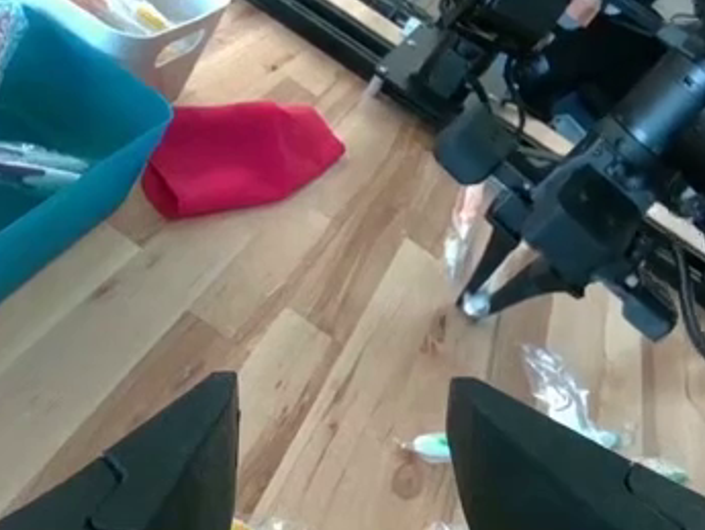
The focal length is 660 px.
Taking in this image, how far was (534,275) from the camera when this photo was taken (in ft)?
1.46

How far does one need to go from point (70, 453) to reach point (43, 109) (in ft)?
0.72

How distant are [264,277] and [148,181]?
96mm

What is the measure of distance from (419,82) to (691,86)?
333 mm

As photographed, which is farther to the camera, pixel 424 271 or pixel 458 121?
pixel 424 271

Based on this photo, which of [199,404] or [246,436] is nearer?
[199,404]

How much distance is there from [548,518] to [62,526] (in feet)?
0.17

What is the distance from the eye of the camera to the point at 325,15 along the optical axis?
72.0 centimetres

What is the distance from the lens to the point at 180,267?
0.38 m

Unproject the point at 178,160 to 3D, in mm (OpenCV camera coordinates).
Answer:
(-114, -68, 427)

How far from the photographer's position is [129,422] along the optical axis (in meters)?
0.30

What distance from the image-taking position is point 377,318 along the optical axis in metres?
0.44

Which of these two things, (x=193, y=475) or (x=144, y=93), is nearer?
(x=193, y=475)

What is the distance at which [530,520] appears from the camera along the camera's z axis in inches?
3.08

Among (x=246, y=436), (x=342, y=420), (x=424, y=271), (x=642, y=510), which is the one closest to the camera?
(x=642, y=510)

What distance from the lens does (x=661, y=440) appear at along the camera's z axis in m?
0.51

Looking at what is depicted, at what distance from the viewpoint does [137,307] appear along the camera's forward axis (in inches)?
13.66

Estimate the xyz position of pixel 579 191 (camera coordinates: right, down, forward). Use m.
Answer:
(0.125, -0.041, 0.386)

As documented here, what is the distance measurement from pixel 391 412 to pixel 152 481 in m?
0.33

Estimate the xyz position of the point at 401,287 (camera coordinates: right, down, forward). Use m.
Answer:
(0.033, 0.016, 0.476)

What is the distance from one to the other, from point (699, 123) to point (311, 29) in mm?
421

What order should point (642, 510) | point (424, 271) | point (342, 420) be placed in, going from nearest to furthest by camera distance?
1. point (642, 510)
2. point (342, 420)
3. point (424, 271)

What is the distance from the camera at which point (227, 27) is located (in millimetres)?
623
